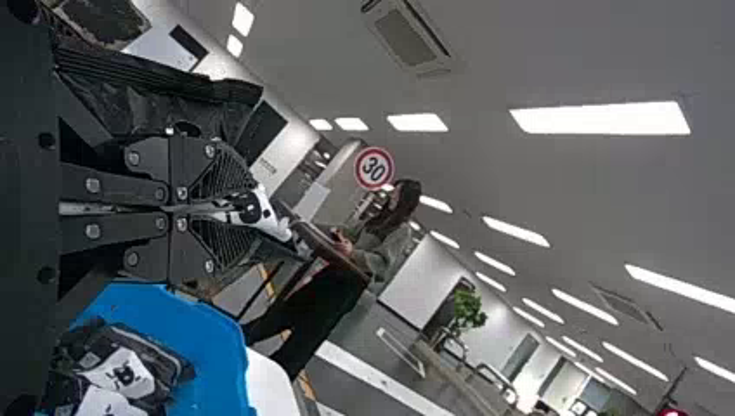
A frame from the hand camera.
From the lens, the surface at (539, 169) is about 3.66 m away.
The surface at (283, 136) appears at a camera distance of 7.94 m.
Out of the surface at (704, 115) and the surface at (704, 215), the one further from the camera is the surface at (704, 215).
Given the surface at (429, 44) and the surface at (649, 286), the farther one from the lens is the surface at (649, 286).
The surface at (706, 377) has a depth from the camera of 5.57 m.
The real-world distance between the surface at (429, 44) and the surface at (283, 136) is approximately 5.41 m.
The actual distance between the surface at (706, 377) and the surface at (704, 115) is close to 5.68 m.
